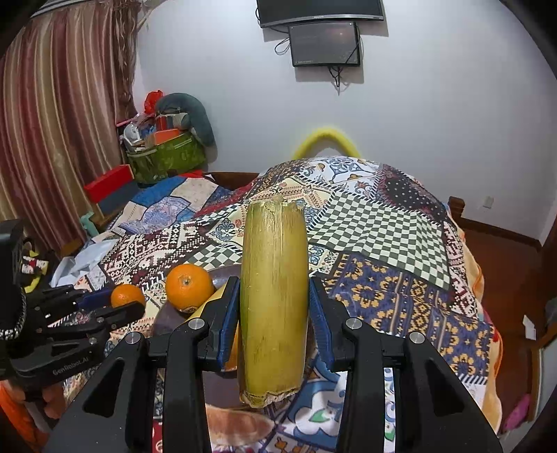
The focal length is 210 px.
Looking at this photo, what's the depth of the spot at pixel (401, 200), in m?
around 0.424 m

Which has the larger depth value, the spot at pixel (298, 236) or the spot at pixel (194, 222)?
the spot at pixel (194, 222)

Give me the range from the camera to the spot at pixel (140, 153). (Unit: m)
around 1.318 m

I'm trying to figure out if the spot at pixel (402, 285) or the spot at pixel (354, 101) is closer to the camera. Which?
the spot at pixel (402, 285)

depth of the spot at pixel (372, 92)
(Unit: m)
around 0.933 m

How far is the spot at pixel (401, 200) located from the spot at pixel (298, 236), in m?
around 0.426 m

How far is the spot at pixel (354, 101) away from the spot at pixel (140, 153), in m?
around 1.502 m

